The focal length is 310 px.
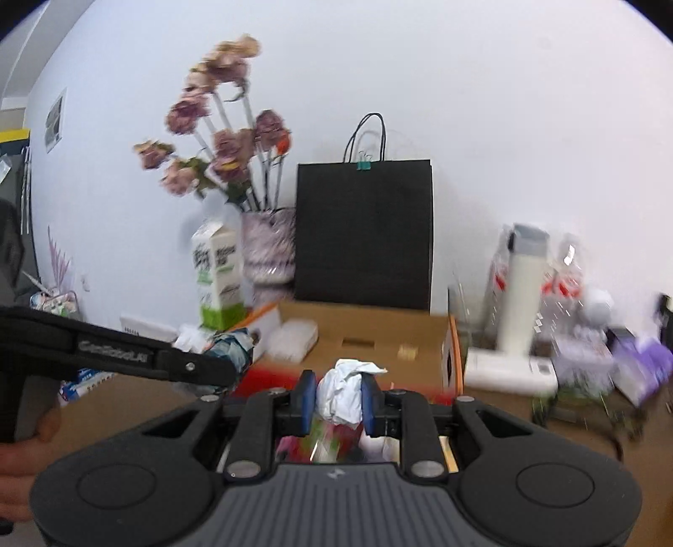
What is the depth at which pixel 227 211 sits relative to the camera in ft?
2.468

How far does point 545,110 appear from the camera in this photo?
16.12 inches

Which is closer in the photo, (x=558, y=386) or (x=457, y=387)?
(x=457, y=387)

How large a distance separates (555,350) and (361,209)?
0.397 m

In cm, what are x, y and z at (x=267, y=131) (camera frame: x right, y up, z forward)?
(-11.8, 28.3, 45.6)

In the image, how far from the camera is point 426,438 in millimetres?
68

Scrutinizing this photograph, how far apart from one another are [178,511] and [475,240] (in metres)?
0.612

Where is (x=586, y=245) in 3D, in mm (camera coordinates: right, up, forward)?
(482, 111, 460)

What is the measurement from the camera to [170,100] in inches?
27.86

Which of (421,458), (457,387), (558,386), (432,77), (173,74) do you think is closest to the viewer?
(421,458)

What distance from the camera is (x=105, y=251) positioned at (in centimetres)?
104.7

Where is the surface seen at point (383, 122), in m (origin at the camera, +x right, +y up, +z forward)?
(0.090, 0.354, 0.540)

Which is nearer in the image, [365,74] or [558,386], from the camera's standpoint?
[558,386]

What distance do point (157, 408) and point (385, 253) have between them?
43.5 centimetres

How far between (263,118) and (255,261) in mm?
280

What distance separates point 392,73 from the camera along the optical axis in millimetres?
495

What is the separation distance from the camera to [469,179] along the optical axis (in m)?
0.521

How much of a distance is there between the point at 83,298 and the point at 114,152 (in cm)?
85.1

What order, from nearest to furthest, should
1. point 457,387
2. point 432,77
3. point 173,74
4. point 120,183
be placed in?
point 457,387 → point 432,77 → point 173,74 → point 120,183

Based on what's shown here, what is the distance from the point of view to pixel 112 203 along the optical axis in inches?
37.22

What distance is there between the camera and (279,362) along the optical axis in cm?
50.0

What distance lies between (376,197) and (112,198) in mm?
1061
